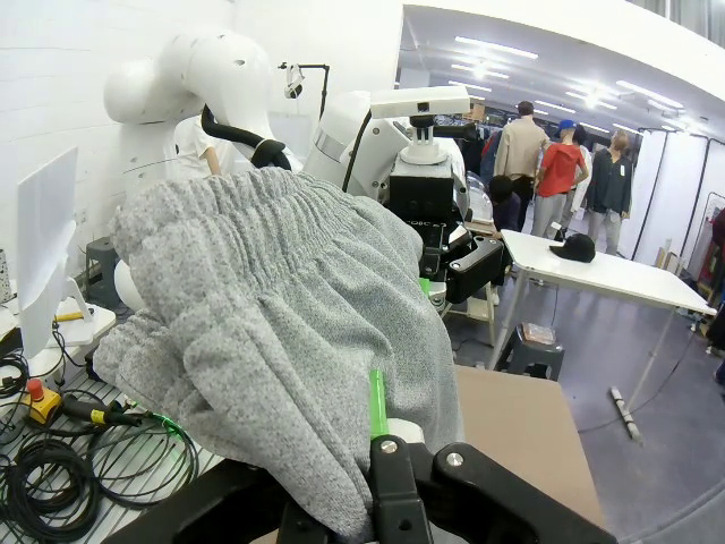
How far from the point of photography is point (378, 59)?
373.7cm

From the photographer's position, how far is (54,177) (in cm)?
74.9

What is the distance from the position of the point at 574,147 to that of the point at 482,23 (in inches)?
62.02

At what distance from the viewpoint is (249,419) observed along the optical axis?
9.1 cm

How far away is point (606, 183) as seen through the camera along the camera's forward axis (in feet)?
12.343

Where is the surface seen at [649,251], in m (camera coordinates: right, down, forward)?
(4.219, -0.485, 4.998)

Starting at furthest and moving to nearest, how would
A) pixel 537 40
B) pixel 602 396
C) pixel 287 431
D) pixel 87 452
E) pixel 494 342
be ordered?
pixel 537 40, pixel 494 342, pixel 602 396, pixel 87 452, pixel 287 431

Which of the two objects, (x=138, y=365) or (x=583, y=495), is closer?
(x=138, y=365)

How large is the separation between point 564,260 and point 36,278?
6.687 feet

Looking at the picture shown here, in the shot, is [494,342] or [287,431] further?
[494,342]

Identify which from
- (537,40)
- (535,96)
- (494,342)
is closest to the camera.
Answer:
(494,342)

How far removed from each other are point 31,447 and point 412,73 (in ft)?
21.316

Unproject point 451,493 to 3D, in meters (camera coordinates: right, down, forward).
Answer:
(0.024, 0.055, 0.098)

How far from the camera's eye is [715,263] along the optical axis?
3.226m

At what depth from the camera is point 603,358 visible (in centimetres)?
275.0

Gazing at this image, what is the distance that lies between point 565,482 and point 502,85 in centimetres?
606.8

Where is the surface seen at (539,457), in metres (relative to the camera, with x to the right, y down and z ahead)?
(0.320, 0.312, 0.650)

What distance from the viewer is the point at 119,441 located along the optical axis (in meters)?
0.702

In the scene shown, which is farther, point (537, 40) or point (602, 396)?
point (537, 40)

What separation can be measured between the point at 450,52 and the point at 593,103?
247.4 cm

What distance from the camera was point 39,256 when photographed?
2.267 feet

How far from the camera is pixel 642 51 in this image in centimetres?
296.5

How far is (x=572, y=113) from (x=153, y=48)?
5801 mm
